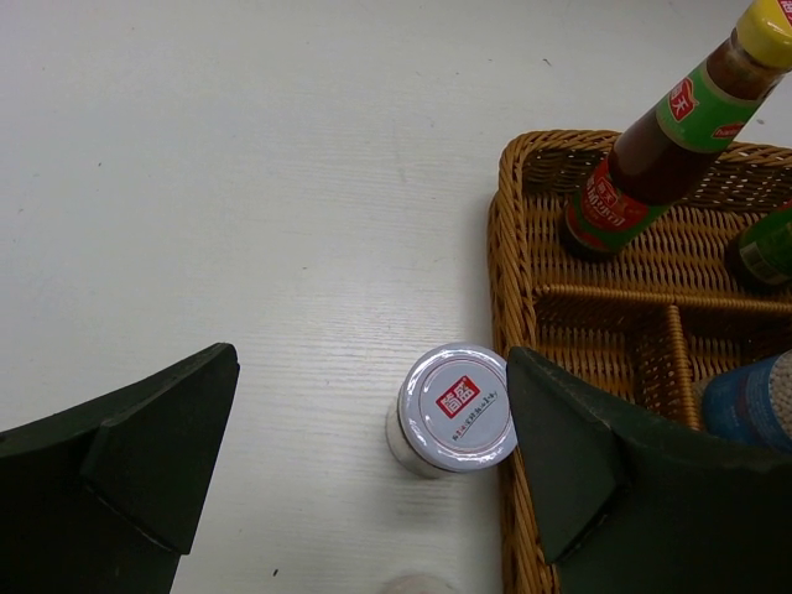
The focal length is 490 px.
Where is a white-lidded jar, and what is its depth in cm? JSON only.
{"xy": [449, 426], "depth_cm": 22.6}
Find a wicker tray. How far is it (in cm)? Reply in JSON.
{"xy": [647, 322], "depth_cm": 31.9}
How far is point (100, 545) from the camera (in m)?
0.08
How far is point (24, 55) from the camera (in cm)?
40.7
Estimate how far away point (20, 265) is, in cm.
33.7
